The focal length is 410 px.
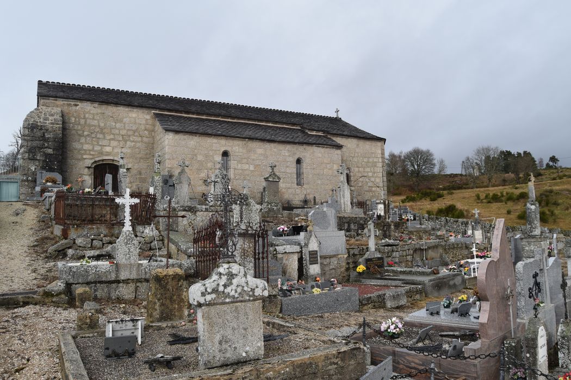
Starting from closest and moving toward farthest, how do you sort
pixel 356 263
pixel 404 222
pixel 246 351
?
pixel 246 351 → pixel 356 263 → pixel 404 222

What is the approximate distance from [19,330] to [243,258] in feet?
13.9

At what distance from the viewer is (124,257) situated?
8.00 metres

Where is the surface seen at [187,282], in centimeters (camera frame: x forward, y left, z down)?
(852, 204, 194)

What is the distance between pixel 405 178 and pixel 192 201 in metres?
46.5

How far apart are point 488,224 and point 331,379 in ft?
80.2

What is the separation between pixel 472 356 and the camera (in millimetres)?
4957

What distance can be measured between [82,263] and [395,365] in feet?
20.0

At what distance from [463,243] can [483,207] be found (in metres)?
22.1

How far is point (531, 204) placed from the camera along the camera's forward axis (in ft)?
50.4

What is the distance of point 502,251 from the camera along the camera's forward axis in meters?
5.89

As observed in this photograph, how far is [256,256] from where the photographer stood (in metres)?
9.23

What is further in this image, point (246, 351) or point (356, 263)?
point (356, 263)

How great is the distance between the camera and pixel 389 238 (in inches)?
736

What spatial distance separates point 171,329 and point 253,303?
226 cm

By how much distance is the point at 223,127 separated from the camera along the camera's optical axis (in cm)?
2358

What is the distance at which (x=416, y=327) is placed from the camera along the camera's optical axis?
22.9 ft

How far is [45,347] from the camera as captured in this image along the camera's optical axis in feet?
16.8

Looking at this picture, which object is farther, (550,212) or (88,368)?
(550,212)

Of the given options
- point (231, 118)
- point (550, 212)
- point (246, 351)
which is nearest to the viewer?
point (246, 351)

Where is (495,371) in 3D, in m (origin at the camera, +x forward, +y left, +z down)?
(5.31, -2.74, 2.37)

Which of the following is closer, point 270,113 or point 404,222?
point 404,222

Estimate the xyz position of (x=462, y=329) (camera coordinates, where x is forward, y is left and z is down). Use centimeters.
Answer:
(651, -283, 224)
